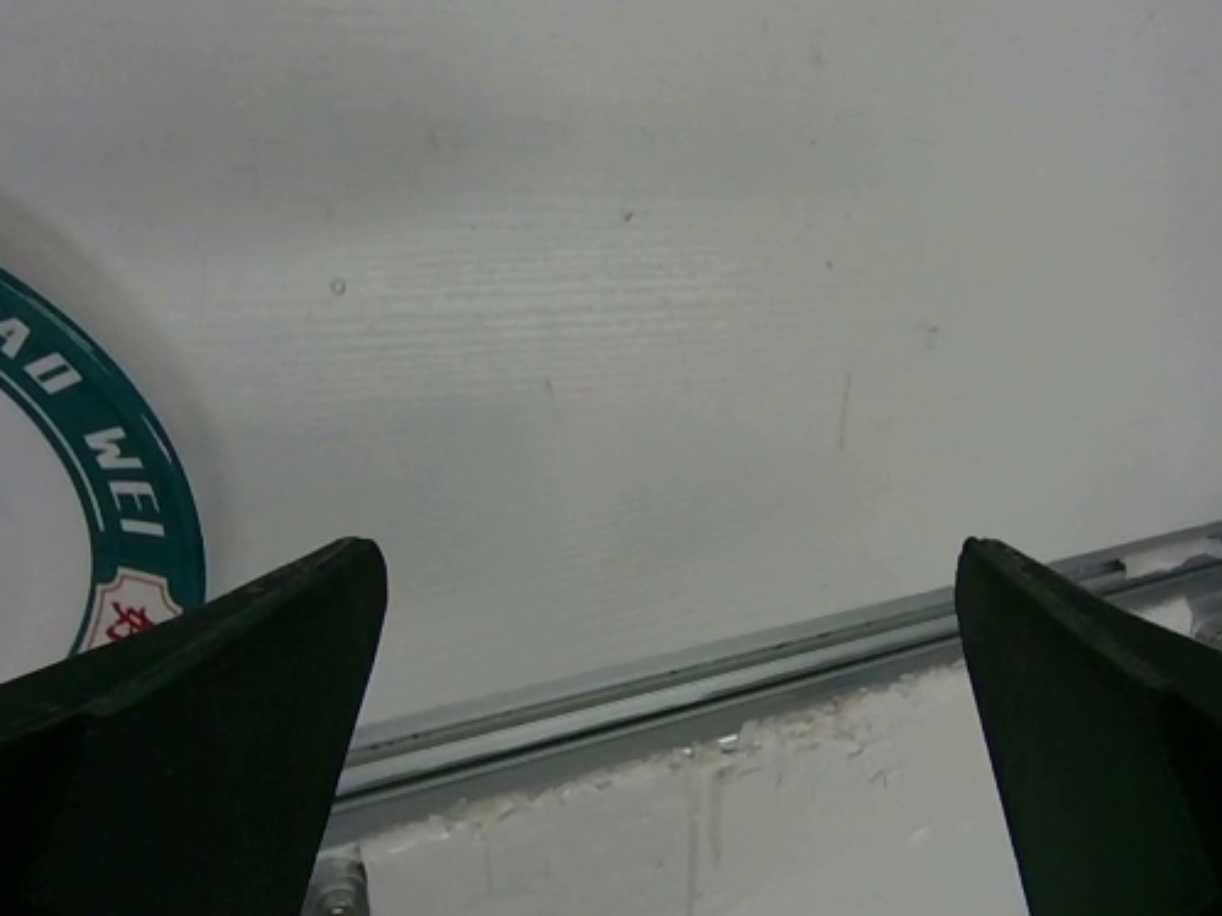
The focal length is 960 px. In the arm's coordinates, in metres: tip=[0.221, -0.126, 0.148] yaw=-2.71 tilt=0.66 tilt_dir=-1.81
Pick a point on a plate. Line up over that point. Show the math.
Plate: at (57, 537)
Spot straight below the gripper: (456, 332)
Gap right in the picture ≈ -0.109 m
Gap up in the picture ≈ -0.040 m
Picture right, in the arm's axes = (cos(yaw), sin(yaw)) = (cos(-2.71), sin(-2.71)) = (-0.908, -0.418)
Picture up, in the arm's axes = (-sin(yaw), cos(yaw)) = (0.418, -0.908)
Move = gap right * picture right + gap up * picture up = -0.109 * (-0.908, -0.418) + (-0.040) * (0.418, -0.908) = (0.082, 0.082) m
Target = tip + move = (0.221, -0.126) + (0.082, 0.082) = (0.303, -0.044) m
Length of the move = sqrt(0.082^2 + 0.082^2) = 0.116 m
Lined up to begin with (within 0.02 m)? 0.116 >= 0.02, so no
